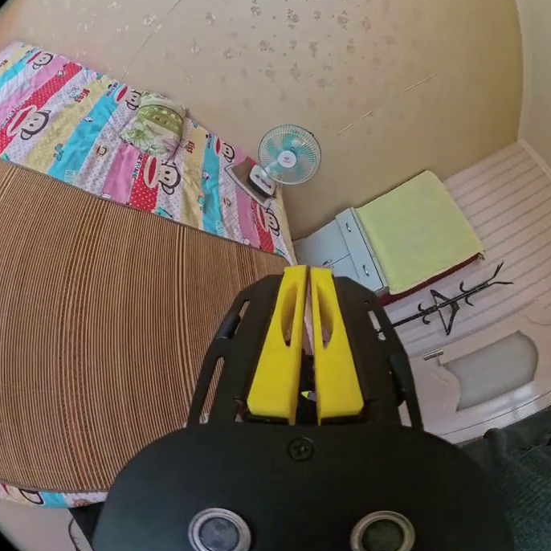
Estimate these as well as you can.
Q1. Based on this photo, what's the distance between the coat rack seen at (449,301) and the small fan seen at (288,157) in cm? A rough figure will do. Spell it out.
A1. Two hundred eleven centimetres.

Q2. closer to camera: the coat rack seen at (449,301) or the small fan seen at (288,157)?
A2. The small fan.

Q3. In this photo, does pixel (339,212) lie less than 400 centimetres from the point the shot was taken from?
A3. Yes.

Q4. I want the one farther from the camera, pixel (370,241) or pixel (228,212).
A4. Pixel (370,241).

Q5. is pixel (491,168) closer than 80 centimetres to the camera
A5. No.

